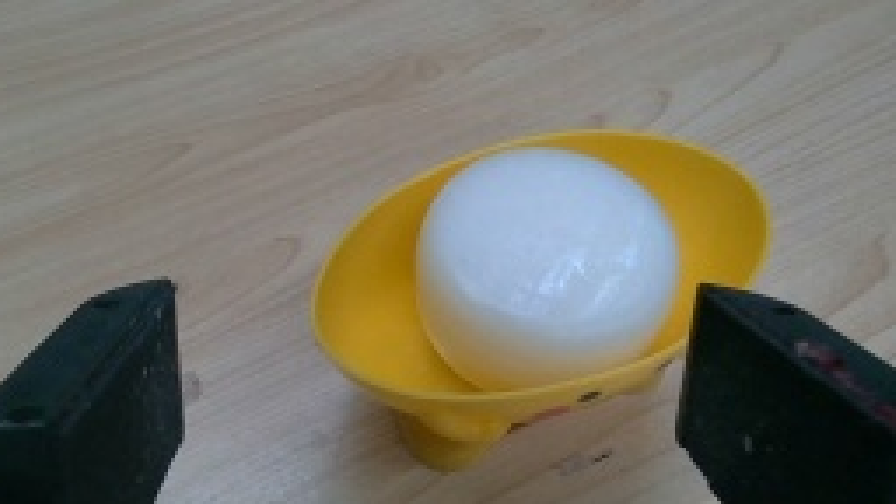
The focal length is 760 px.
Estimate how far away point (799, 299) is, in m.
0.252
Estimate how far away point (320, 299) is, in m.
0.190
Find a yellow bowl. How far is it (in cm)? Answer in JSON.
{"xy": [456, 418], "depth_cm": 18.0}
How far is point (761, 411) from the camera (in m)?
0.083
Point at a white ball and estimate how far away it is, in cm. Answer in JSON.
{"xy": [544, 236], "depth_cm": 18.5}
